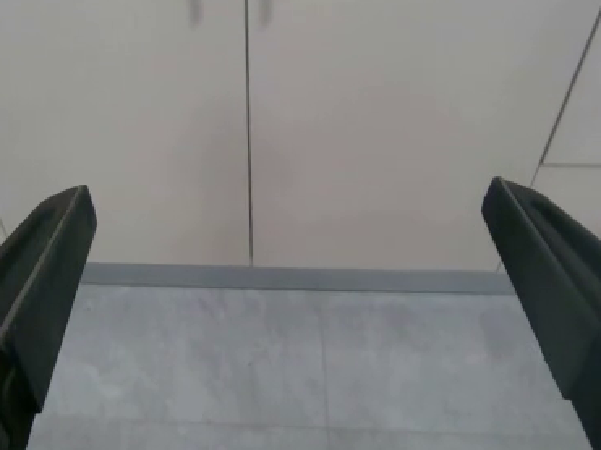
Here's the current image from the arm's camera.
camera depth of the spot at [260, 395]: 34.0 inches
closer one (the spot at [365, 421], the spot at [357, 340]): the spot at [365, 421]
the spot at [237, 321]-the spot at [337, 420] closer to camera: the spot at [337, 420]
the spot at [154, 305] depth (from camera): 39.9 inches
the spot at [143, 25] distance from viewpoint: 24.8 inches
3D distance between the spot at [143, 25] and the spot at [260, 395]: 23.3 inches
